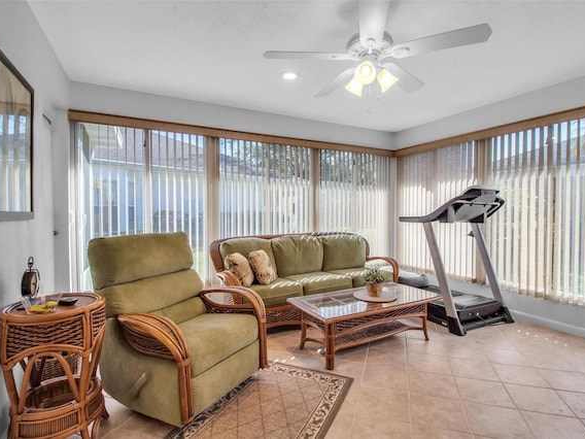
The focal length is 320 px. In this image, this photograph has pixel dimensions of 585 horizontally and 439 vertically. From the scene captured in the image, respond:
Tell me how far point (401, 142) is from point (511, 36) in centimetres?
304

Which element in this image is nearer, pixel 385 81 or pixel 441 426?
pixel 441 426

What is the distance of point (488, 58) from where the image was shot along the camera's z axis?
2756 millimetres

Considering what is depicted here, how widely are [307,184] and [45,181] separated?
10.2 ft

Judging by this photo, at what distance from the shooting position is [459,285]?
178 inches

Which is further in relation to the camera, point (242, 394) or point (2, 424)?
point (242, 394)

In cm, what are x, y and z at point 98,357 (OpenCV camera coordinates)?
(-108, 76, 181)

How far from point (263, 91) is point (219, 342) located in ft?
8.97

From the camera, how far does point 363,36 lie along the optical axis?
2023mm

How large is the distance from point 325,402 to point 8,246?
210cm

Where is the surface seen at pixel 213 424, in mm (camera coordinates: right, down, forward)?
(-475, 1240, 1952)

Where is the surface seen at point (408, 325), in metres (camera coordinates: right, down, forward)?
(1.15, 1.05, 3.13)

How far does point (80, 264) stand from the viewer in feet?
11.5

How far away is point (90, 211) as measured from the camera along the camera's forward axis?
3542mm

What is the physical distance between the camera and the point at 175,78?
3305mm

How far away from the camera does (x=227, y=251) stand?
3642 mm

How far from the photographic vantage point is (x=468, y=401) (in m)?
2.11

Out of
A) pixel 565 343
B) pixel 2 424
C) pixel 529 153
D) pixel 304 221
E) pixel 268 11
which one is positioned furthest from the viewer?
pixel 304 221

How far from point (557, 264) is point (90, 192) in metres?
5.16

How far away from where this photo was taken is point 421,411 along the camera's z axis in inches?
79.5

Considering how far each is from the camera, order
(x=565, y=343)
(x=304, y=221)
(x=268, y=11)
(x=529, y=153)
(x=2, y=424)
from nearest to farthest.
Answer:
(x=2, y=424) < (x=268, y=11) < (x=565, y=343) < (x=529, y=153) < (x=304, y=221)

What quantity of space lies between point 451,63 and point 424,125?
219 cm

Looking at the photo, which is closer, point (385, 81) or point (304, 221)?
point (385, 81)
